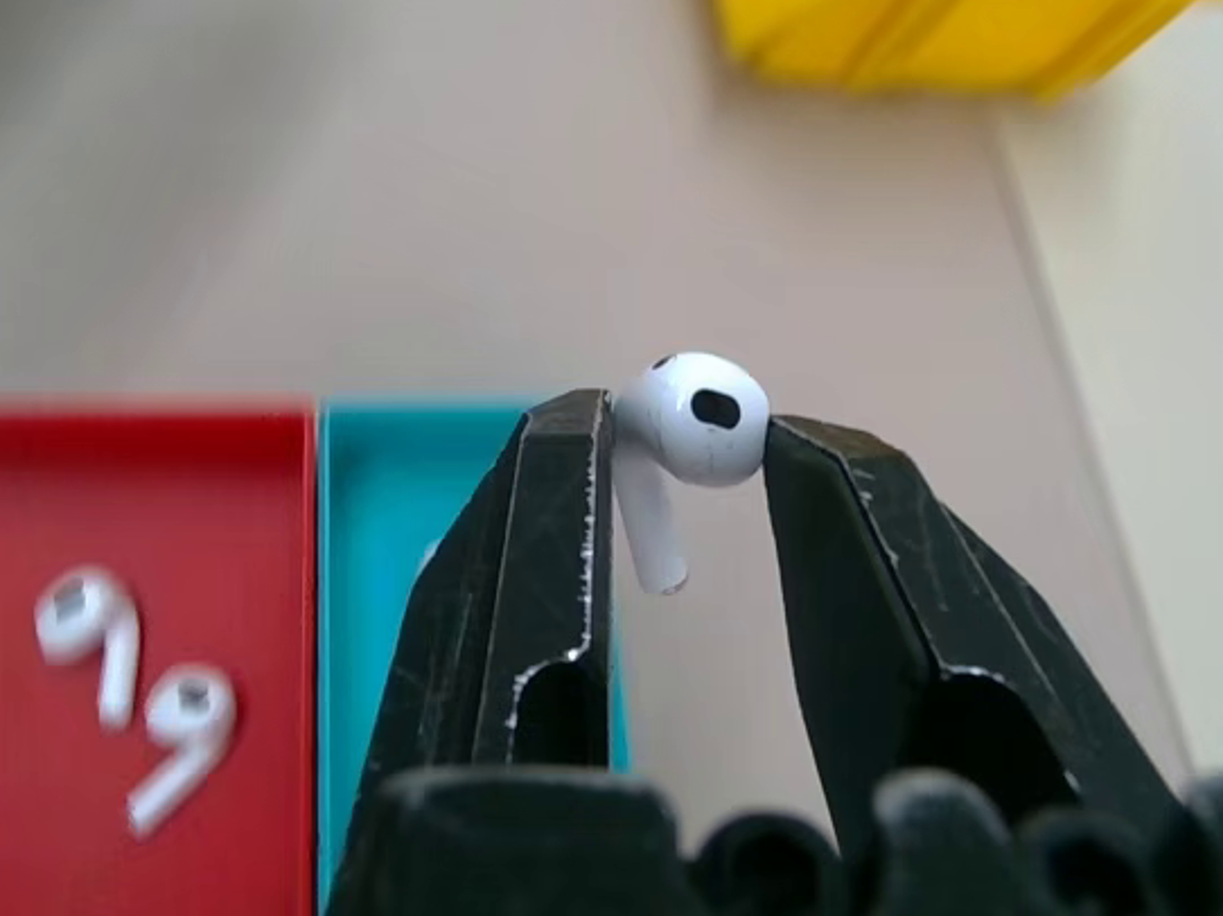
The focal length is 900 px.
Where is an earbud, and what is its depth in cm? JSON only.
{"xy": [82, 612], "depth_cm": 19.4}
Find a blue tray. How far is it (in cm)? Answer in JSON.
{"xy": [402, 468], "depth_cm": 22.2}
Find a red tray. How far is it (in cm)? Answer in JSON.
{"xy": [192, 501], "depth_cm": 21.4}
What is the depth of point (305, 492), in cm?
20.2
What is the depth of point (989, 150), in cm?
36.7
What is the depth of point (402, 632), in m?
0.063
